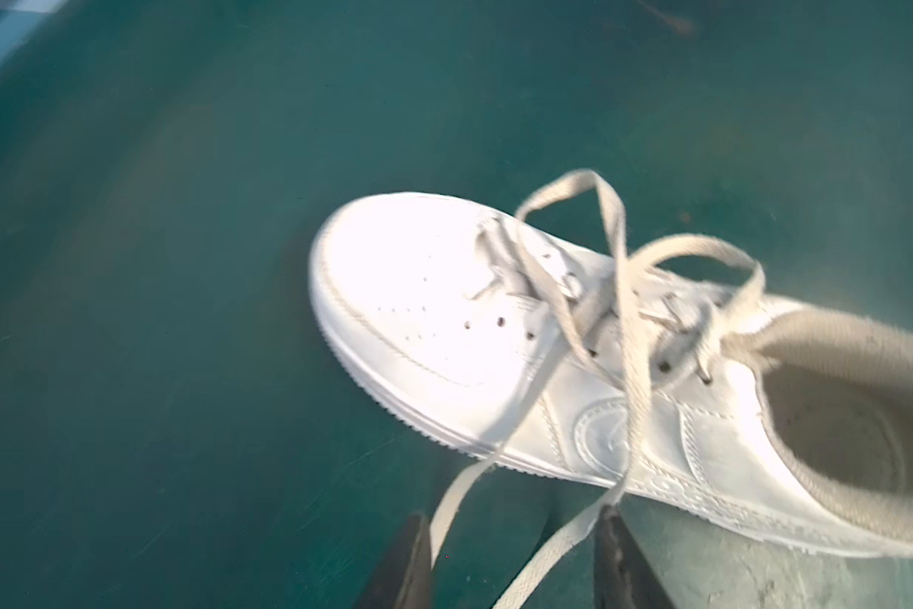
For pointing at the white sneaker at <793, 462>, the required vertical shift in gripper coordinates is down.
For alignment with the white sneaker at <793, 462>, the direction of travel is right.
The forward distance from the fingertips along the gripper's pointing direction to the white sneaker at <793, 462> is 48 mm.
